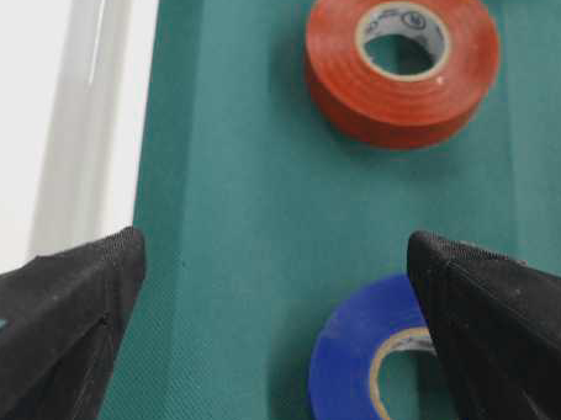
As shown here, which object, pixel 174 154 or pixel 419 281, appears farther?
pixel 174 154

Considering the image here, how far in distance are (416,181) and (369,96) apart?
0.037m

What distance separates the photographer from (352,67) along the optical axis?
293 mm

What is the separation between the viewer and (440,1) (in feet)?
1.010

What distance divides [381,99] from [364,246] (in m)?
0.055

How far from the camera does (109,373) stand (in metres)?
0.146

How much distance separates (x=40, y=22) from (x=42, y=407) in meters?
0.218

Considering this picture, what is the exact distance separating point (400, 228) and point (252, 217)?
0.054m

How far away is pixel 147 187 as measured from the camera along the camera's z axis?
0.287 m

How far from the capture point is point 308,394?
9.70 inches

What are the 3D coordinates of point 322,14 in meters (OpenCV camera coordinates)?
(0.016, -0.075, 0.302)

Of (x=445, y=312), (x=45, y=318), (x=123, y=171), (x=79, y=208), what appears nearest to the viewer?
(x=45, y=318)

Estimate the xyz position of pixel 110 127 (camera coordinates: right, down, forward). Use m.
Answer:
(-0.055, -0.027, 0.251)

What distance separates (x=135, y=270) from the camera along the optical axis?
0.517 feet

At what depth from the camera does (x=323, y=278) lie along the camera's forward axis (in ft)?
0.913

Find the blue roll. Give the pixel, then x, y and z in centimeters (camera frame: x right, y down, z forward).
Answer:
(352, 393), at (2.2, 5.7, 24.5)

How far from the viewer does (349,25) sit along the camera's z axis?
0.301 metres

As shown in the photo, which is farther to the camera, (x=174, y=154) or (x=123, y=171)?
(x=174, y=154)
